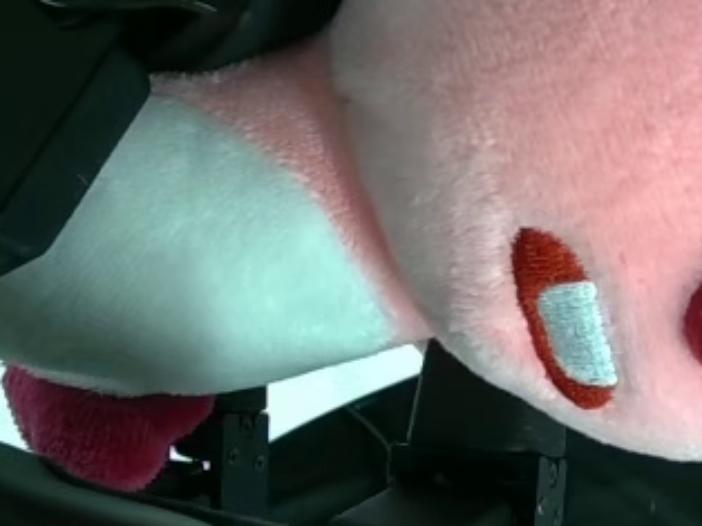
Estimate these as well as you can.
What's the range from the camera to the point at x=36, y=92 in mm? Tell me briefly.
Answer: Approximately 75mm.
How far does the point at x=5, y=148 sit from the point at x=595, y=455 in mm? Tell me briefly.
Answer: approx 722mm
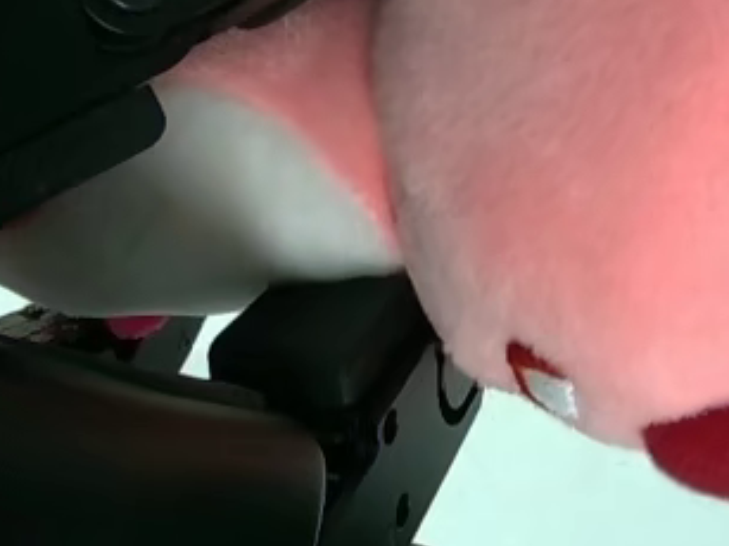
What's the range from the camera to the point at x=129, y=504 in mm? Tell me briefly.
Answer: Approximately 72mm.
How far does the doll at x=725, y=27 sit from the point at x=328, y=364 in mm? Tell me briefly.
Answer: approx 51mm
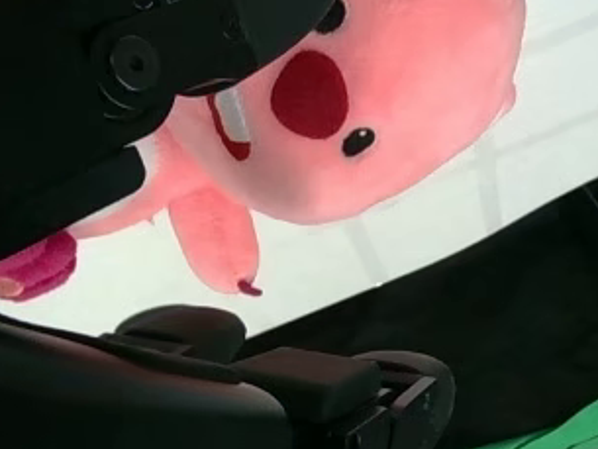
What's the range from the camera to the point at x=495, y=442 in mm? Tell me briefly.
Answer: Approximately 766mm.
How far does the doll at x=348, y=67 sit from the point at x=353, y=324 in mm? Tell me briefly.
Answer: approx 661mm
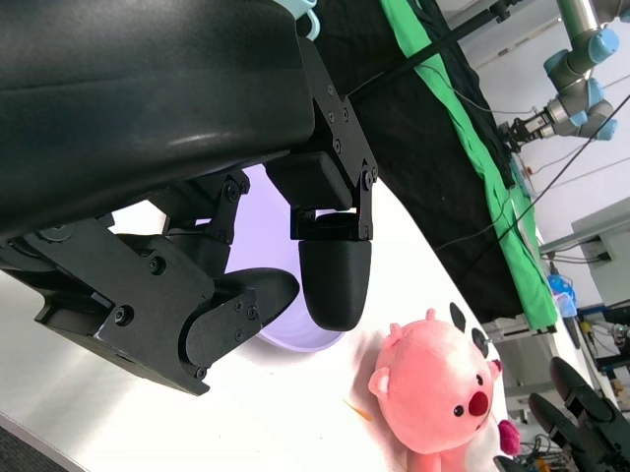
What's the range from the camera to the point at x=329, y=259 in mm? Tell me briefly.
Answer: Approximately 140mm.
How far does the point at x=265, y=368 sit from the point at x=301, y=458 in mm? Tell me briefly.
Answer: approx 71mm
